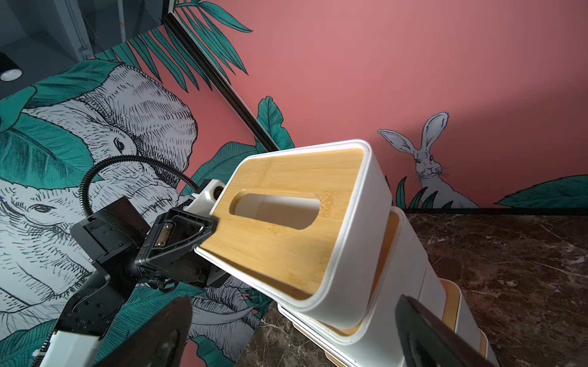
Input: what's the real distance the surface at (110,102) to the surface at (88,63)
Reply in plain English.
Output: Measured in 3D, the distance from the surface at (110,102) to the surface at (88,63) is 10.4 centimetres.
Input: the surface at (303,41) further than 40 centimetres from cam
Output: yes
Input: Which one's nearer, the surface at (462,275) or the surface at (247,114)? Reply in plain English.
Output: In the depth comparison of the surface at (462,275) and the surface at (247,114), the closer one is the surface at (462,275).
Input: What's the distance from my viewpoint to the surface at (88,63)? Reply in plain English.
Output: Measured from the camera, the surface at (88,63) is 56.8 centimetres away.
